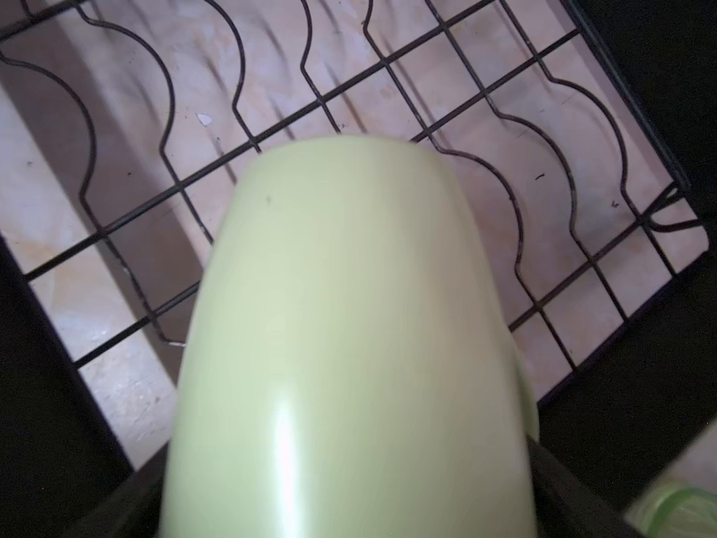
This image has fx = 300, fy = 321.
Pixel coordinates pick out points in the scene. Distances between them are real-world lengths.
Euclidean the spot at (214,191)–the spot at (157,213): 28 mm
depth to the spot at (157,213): 138 mm
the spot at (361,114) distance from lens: 151 mm
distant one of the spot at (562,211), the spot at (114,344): the spot at (562,211)
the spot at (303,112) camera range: 147 mm
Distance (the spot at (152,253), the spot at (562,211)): 206 mm
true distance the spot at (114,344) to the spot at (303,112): 135 mm
